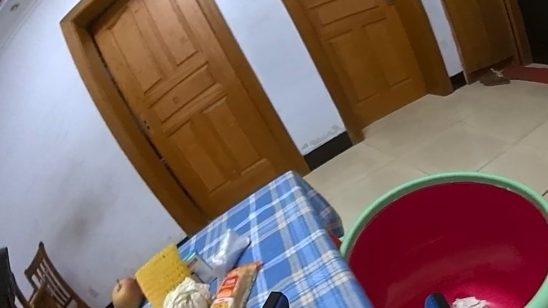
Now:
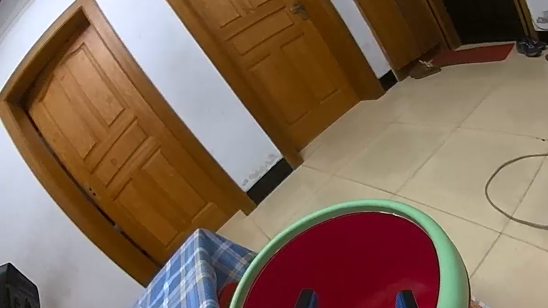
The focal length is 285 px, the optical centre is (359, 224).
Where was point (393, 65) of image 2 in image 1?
[466, 67]
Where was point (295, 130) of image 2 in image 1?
[361, 108]
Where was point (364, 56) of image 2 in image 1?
[440, 52]
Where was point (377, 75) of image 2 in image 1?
[449, 74]
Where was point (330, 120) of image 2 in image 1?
[396, 107]
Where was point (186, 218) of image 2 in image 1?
[237, 169]
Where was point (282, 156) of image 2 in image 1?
[345, 129]
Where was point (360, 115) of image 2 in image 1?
[426, 108]
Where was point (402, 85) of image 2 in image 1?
[470, 89]
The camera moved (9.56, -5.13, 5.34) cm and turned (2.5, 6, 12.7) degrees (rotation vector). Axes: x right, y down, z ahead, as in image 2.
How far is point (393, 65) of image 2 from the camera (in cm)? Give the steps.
In image 1: (466, 67)
Lens distortion: too large to triangulate
Estimated depth: about 208.2 cm
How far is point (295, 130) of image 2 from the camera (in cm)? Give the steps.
In image 1: (361, 108)
Lens distortion: too large to triangulate
Estimated depth: about 203.4 cm
